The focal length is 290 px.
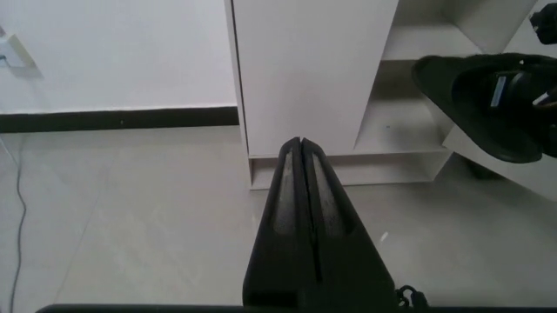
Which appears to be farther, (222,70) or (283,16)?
(222,70)

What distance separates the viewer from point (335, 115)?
0.545m

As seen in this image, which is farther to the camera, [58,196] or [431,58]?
[58,196]

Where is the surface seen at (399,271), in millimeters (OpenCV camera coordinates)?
(261, 238, 601)

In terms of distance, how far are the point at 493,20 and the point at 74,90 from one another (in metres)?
0.936

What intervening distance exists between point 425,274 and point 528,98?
43.8 cm

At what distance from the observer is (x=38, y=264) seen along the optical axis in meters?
0.605

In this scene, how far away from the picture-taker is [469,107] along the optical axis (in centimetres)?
31.5

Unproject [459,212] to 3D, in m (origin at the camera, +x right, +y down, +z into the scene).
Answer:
(0.453, 0.130, 0.694)

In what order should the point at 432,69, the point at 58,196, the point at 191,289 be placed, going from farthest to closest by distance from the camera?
1. the point at 58,196
2. the point at 191,289
3. the point at 432,69

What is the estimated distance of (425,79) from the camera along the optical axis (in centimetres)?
35.3

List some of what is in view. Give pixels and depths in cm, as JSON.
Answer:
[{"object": "black slippers", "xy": [487, 83], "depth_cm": 32.4}]

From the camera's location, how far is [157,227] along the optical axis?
0.657 meters

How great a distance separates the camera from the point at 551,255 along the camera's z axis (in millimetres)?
635

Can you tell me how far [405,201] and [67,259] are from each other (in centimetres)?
79.0

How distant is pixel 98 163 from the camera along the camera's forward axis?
756 millimetres

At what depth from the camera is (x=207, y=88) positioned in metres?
0.756

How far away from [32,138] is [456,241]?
1.141 meters
